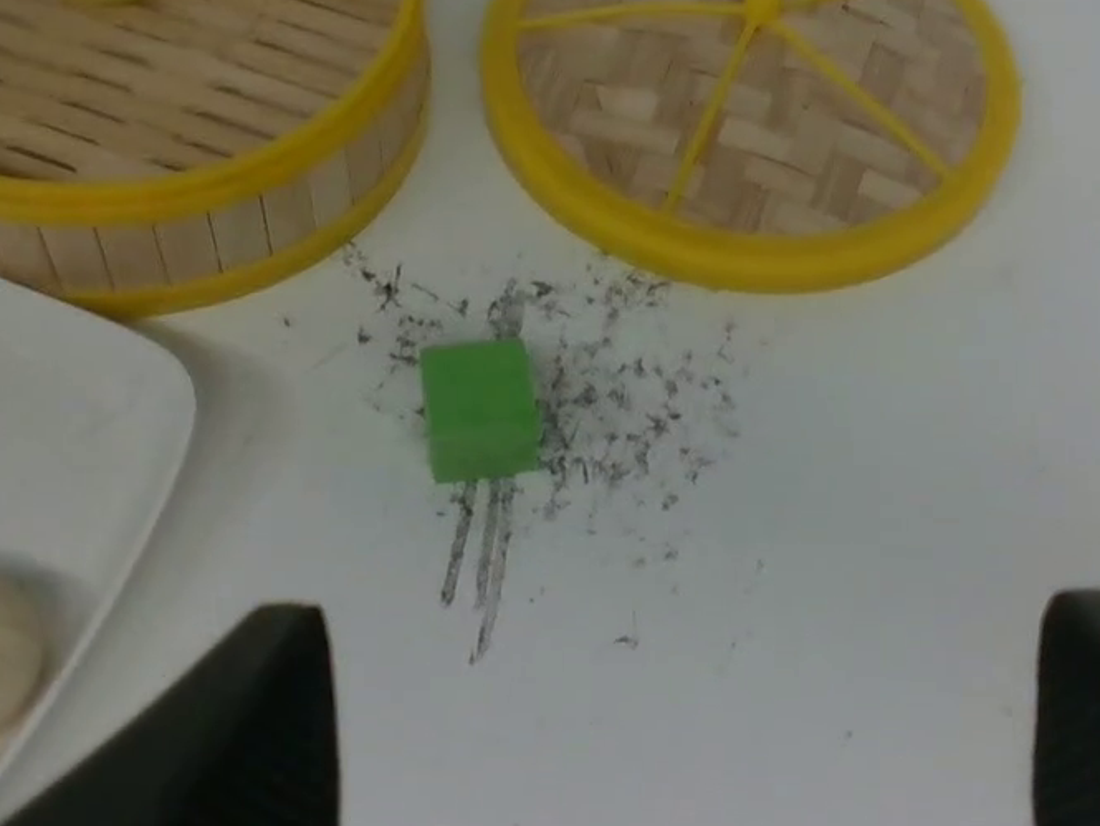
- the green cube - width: 3.5 centimeters
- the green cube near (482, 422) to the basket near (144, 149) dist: 16.9 centimeters
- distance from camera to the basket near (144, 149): 54.1 centimeters
